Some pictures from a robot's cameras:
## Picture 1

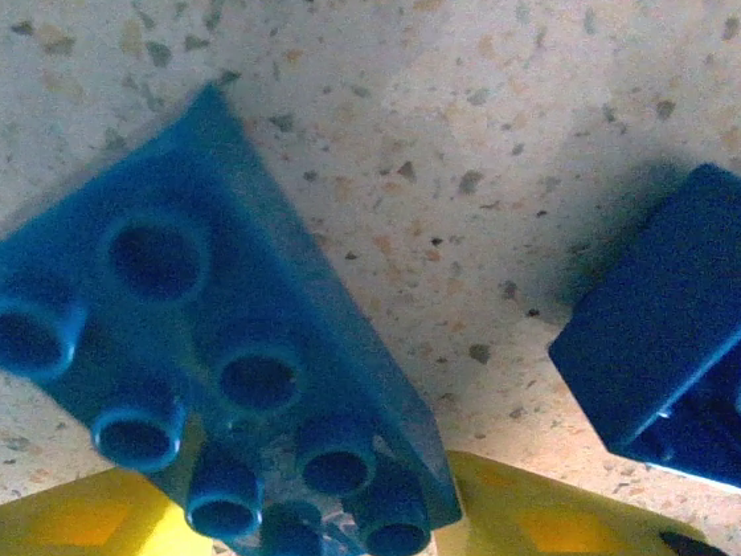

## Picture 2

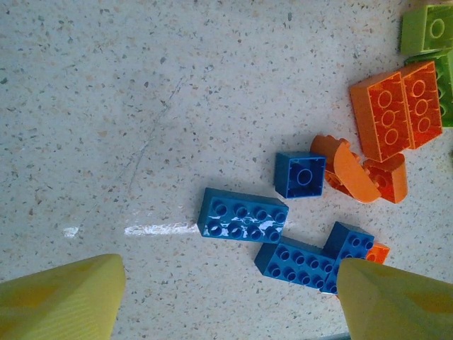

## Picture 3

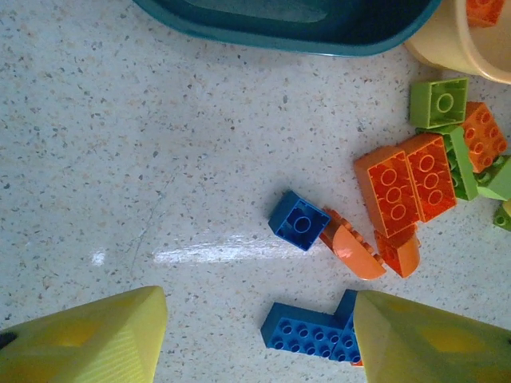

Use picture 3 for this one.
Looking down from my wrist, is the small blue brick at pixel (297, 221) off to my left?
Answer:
No
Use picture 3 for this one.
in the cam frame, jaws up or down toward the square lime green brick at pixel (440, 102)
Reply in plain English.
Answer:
Camera frame says up.
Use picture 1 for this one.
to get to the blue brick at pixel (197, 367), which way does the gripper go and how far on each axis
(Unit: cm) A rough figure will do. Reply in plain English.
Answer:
Move 1 cm to the left, 4 cm up and 2 cm back.
